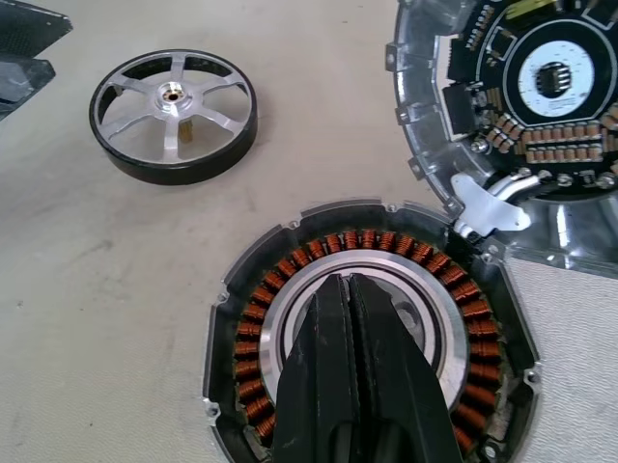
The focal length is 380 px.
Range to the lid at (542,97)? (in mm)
87 millimeters

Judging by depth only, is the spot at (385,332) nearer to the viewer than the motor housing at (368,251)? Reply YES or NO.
YES

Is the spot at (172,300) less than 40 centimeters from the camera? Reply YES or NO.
YES

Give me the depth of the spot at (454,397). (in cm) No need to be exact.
10 centimeters

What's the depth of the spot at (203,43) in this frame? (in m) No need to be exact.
0.27 meters

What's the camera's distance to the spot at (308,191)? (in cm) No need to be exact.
17 centimeters

